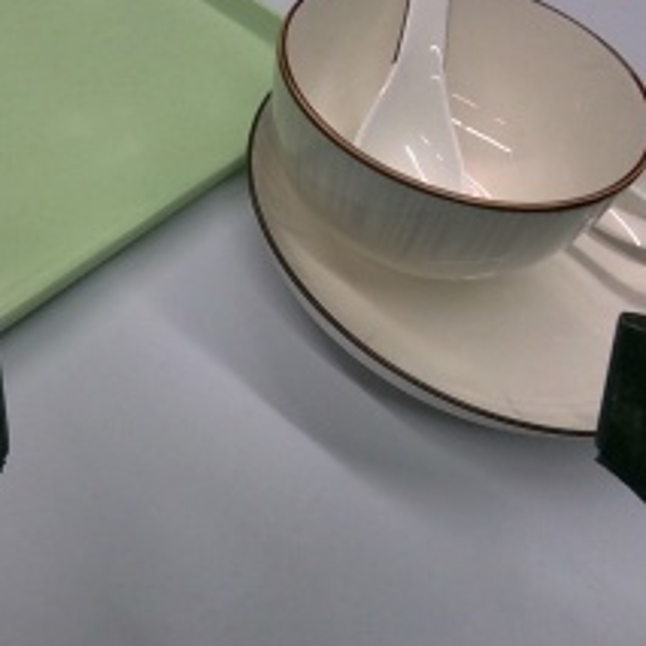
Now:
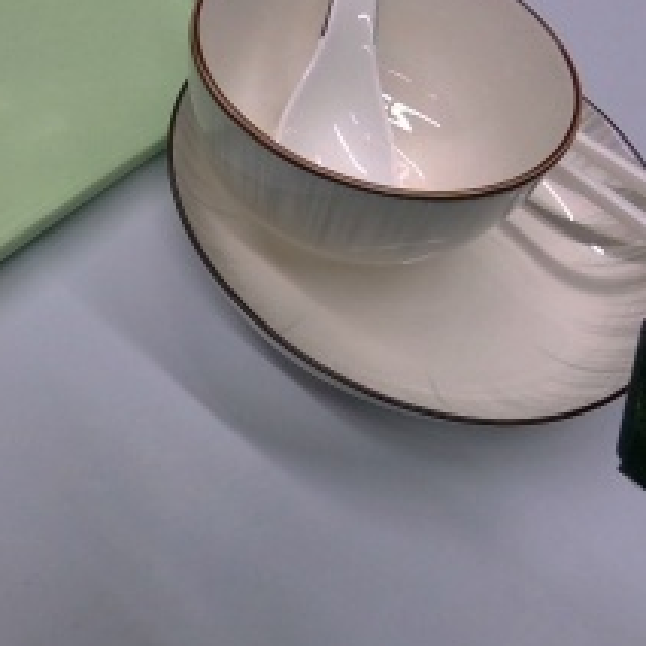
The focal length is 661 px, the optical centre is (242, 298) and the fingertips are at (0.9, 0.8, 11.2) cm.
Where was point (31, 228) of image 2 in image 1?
[113, 244]
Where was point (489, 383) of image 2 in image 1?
[565, 398]
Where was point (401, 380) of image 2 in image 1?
[478, 392]
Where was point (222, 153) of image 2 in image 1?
[307, 169]
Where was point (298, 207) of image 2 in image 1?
[385, 218]
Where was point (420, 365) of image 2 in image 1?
[496, 379]
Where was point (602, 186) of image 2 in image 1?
out of view
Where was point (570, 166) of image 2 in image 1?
[640, 191]
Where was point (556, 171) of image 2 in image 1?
[625, 196]
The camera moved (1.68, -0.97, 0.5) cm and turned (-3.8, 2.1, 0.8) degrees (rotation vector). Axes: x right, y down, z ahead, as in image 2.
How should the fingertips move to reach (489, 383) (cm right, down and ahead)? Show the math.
Match in image 1: (565, 398)
Lens distortion: small
Corrected for the turn = (565, 398) rotated by (3.8, -2.1, -0.8) degrees = (534, 348)
Shift in x = 534 - 489 = 45 px
Pixels from centre = 534 - 242 = 292 px
Depth = (focal length * move right - pixels from centre * move ahead) / shift = (661 * 1.68 - 292 * 0.5) / 45 = (1110.48 - 146) / 45 = 964.48 / 45 = 21.4 cm
Right of the camera = (x - centre x) * depth / focal length = (489 - 242) * 21.4 / 661 = 8.0 cm
Down from the camera = (y - centre y) * depth / focal length = (383 - 298) * 21.4 / 661 = 2.8 cm
Offset = (right, down, depth) - fingertips = (8.0, 2.8, 21.4) - (0.9, 0.8, 11.2) = (7.1, 2.0, 10.2) cm
Between the fingers? no
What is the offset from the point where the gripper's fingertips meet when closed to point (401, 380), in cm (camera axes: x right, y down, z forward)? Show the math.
Match in image 1: (478, 392)
Lens distortion: small
Corrected for the turn = (478, 392) rotated by (3.8, -2.1, -0.8) degrees = (450, 344)
Shift in x = 450 - 401 = 49 px
Pixels from centre = 450 - 242 = 208 px
Depth = (focal length * move right - pixels from centre * move ahead) / shift = (661 * 1.68 - 208 * 0.5) / 49 = (1110.48 - 104) / 49 = 1006.48 / 49 = 20.5 cm
Right of the camera = (x - centre x) * depth / focal length = (401 - 242) * 20.5 / 661 = 4.9 cm
Down from the camera = (y - centre y) * depth / focal length = (380 - 298) * 20.5 / 661 = 2.5 cm
Offset = (right, down, depth) - fingertips = (4.9, 2.5, 20.5) - (0.9, 0.8, 11.2) = (4.0, 1.7, 9.3) cm
Between the fingers? no
